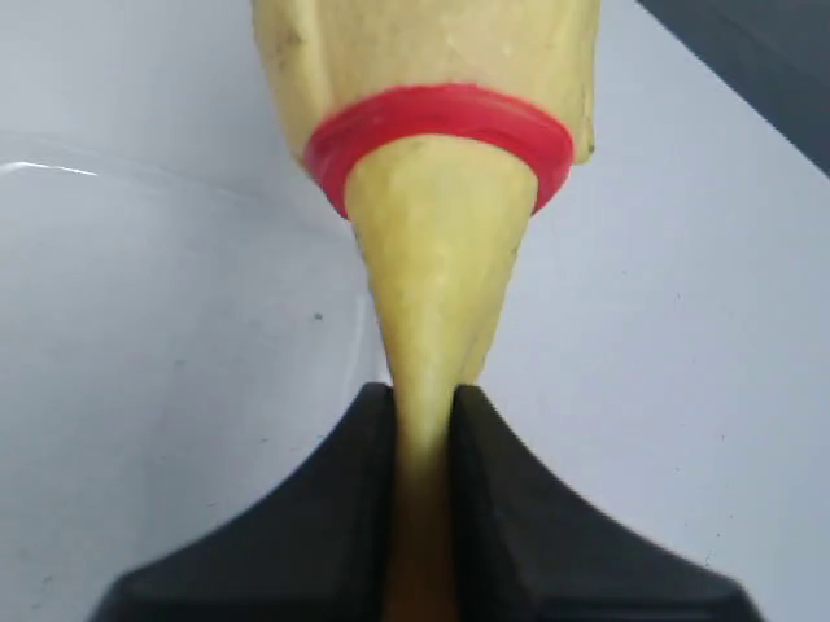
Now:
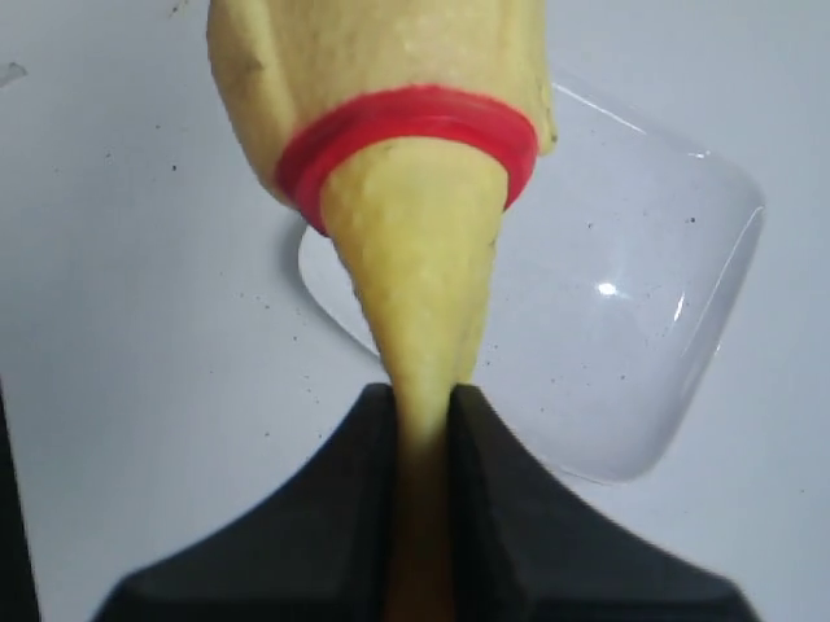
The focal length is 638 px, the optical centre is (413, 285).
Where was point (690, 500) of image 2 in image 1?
out of view
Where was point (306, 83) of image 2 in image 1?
moved
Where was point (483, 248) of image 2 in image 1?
moved
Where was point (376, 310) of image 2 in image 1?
moved
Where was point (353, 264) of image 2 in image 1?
moved
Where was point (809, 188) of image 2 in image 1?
hidden
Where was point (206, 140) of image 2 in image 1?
out of view
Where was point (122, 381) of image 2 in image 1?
out of view
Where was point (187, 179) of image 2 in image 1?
out of view
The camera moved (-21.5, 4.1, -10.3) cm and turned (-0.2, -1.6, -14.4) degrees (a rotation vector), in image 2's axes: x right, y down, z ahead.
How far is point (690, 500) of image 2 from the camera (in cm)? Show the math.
In image 1: out of view, so can't triangulate
Depth by eye: about 36.7 cm
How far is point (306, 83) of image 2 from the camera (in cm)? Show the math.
In image 1: it moved, so can't triangulate
Depth by eye: about 12.3 cm
